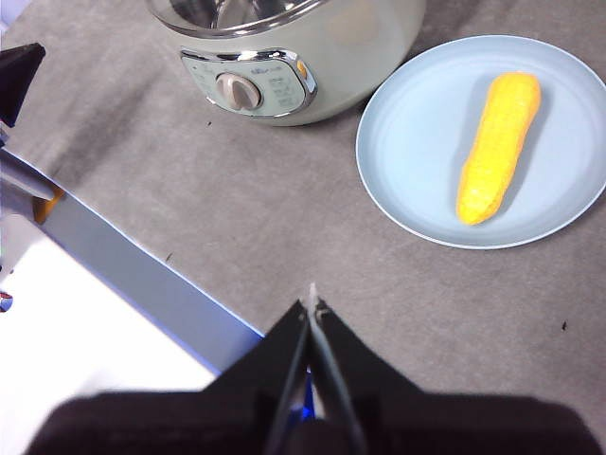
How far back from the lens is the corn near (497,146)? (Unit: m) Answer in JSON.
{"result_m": 0.326}
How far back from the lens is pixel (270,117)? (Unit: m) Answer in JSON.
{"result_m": 0.395}
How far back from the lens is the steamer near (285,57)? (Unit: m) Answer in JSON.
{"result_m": 0.331}
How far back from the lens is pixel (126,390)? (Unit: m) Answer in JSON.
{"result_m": 0.386}
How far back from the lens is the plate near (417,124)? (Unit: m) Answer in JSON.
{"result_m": 0.393}
